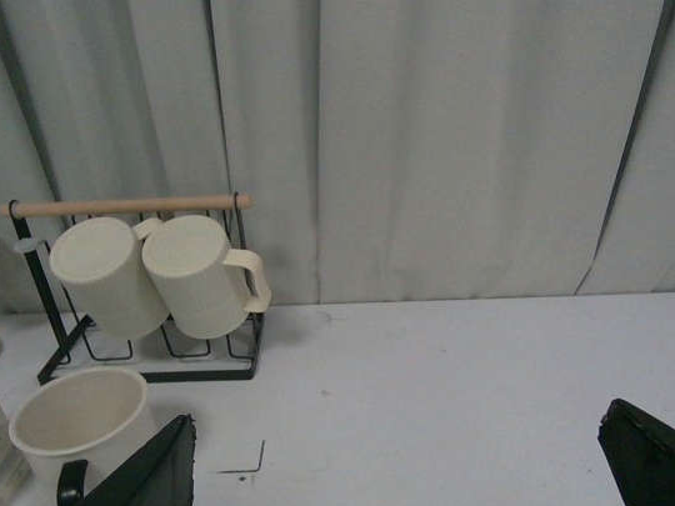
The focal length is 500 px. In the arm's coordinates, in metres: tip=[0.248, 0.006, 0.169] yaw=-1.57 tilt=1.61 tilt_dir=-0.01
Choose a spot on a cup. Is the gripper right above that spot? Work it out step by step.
Cup: pixel (78, 421)
Going straight down, the gripper lands: below the picture
Error right in the picture ≈ -0.225 m
Error up in the picture ≈ 0.236 m
Picture right, in the arm's axes = (cos(yaw), sin(yaw)) = (cos(-1.57), sin(-1.57)) = (0.001, -1.000)
Picture up, in the arm's axes = (-sin(yaw), cos(yaw)) = (1.000, 0.001)
Move = error right × picture right + error up × picture up = -0.225 × (0.001, -1.000) + 0.236 × (1.000, 0.001) = (0.236, 0.225) m
Goal = tip + move = (0.248, 0.006) + (0.236, 0.225) = (0.484, 0.231) m
Length of the move = √(0.236² + 0.225²) = 0.326 m
Lined up (within 0.02 m)? 0.326 ≥ 0.02, so no
